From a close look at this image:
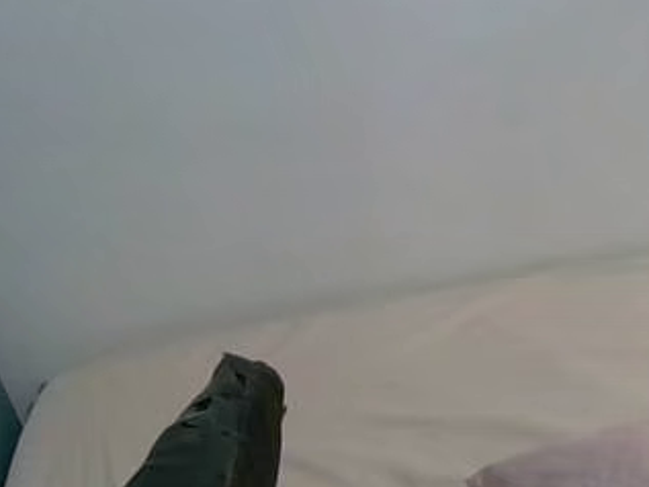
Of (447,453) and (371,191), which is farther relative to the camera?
(371,191)

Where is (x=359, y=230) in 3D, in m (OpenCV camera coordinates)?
(0.035, -0.013, 0.826)

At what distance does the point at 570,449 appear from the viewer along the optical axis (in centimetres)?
50.7

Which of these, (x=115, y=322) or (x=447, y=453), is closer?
(x=447, y=453)

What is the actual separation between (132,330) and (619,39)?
54.9 centimetres

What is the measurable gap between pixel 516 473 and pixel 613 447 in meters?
0.07

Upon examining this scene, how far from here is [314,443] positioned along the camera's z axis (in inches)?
27.47

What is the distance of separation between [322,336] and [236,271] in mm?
106

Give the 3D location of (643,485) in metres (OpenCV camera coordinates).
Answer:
(0.181, 0.137, 0.449)

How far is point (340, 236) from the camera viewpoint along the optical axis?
82.6 cm

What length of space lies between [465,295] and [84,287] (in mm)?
372

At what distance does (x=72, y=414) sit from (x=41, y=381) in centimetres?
8.8

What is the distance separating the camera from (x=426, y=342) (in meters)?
0.79

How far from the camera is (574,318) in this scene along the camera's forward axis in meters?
0.80

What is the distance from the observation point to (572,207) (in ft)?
2.81

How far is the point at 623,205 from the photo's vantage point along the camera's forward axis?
865mm

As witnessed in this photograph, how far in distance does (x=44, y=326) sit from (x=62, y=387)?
0.06 metres

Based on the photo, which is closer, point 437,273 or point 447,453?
point 447,453

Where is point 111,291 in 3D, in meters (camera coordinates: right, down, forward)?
(-0.202, 0.047, 0.810)

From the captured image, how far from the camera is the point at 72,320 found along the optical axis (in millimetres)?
815

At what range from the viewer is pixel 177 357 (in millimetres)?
812
